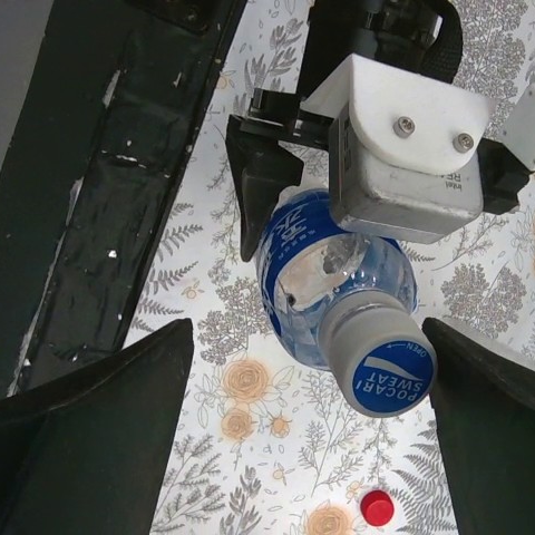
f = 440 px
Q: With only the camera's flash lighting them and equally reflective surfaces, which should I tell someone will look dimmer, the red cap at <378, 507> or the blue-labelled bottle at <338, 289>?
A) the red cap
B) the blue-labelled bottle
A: A
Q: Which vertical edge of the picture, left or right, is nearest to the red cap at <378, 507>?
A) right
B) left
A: A
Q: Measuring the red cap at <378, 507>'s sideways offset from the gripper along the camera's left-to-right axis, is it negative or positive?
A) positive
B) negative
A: A
